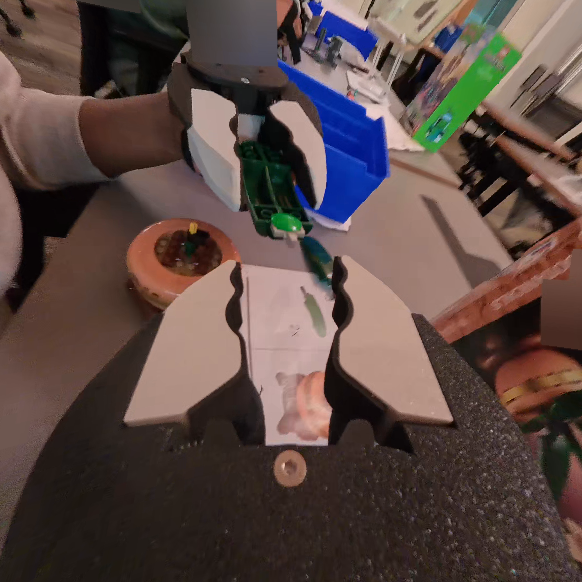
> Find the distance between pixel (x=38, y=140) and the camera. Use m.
Somewhere near 0.252 meters.
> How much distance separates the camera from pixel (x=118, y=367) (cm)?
The depth is 7.3 centimeters.
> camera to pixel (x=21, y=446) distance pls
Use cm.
It's 16.6 centimeters away.
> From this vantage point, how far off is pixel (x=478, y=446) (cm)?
The camera is 5.7 centimeters from pixel (x=478, y=446).
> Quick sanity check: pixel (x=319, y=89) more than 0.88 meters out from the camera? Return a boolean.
false
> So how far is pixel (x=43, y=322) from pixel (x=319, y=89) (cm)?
Around 49.5 centimeters, point to point.
